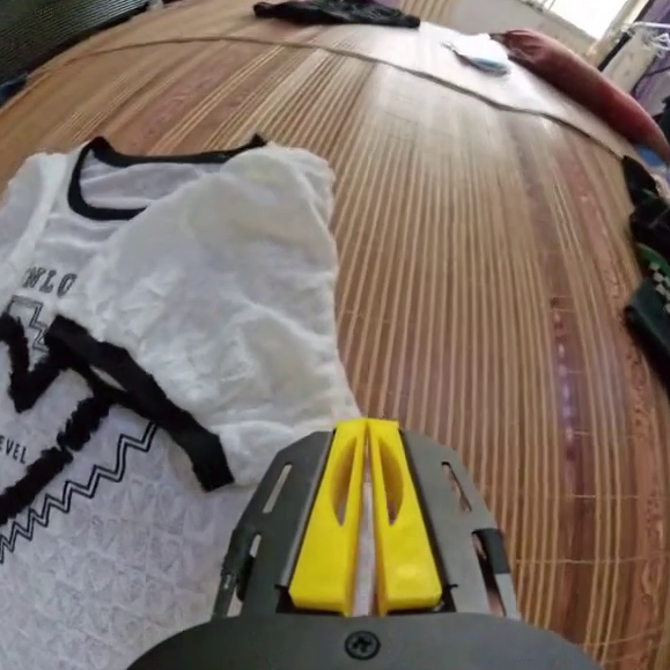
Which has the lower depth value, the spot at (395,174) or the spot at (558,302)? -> The spot at (558,302)
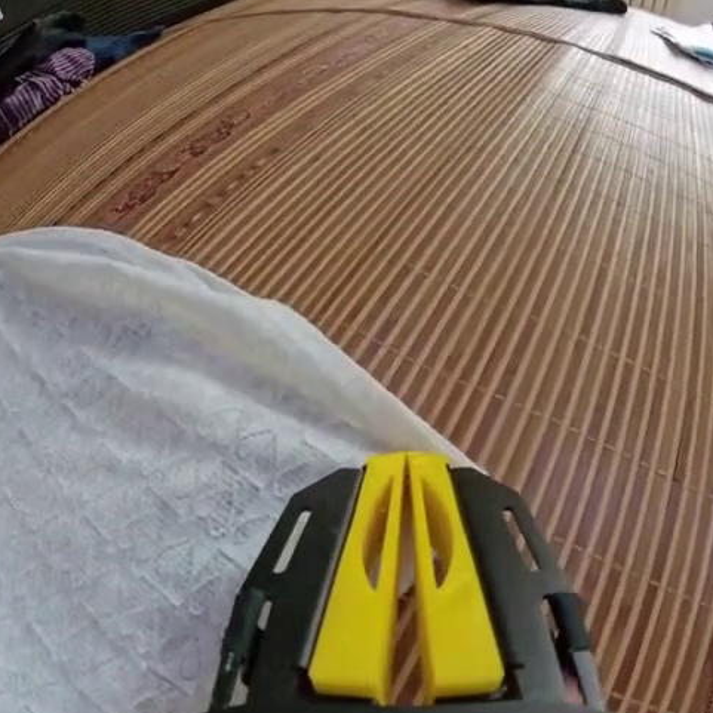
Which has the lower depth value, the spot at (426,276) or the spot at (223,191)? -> The spot at (426,276)
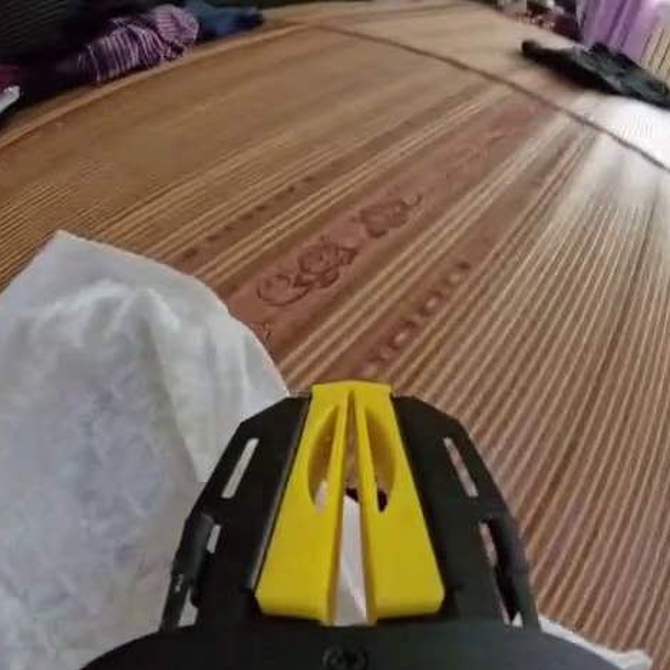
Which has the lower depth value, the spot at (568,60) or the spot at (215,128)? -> The spot at (215,128)
